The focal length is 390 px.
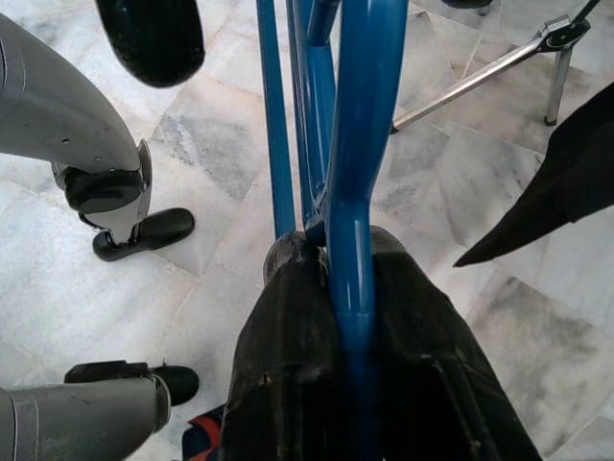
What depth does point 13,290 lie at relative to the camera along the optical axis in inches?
28.32

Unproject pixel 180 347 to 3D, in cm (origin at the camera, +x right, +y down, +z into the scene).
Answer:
(-24.1, 22.8, 73.6)

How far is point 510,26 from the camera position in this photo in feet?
3.553

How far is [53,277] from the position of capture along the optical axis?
73.5cm

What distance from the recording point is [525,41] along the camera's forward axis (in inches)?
42.33

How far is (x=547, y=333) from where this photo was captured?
0.873 m

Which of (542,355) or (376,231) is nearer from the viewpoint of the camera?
(376,231)

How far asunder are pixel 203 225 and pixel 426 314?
2.564 feet

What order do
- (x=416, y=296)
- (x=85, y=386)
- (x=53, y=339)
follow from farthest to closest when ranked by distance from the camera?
(x=53, y=339), (x=85, y=386), (x=416, y=296)

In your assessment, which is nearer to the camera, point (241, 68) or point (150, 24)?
point (150, 24)

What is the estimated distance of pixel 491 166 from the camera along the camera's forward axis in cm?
95.6

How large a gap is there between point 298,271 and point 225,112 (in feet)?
2.875

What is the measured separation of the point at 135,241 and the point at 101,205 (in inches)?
12.80

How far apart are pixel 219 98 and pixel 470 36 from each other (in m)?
0.691

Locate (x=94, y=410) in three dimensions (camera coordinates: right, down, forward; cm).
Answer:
(-17.7, 15.2, 32.2)

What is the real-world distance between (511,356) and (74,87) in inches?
36.02

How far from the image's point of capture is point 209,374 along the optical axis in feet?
2.402

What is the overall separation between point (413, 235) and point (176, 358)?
1.819ft

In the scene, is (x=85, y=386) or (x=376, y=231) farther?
(x=85, y=386)

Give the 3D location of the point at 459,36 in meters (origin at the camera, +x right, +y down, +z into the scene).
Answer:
(0.400, -0.503, 1.046)

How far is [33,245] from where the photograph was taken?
2.447 ft

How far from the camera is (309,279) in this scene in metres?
0.068

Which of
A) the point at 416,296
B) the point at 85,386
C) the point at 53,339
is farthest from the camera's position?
the point at 53,339
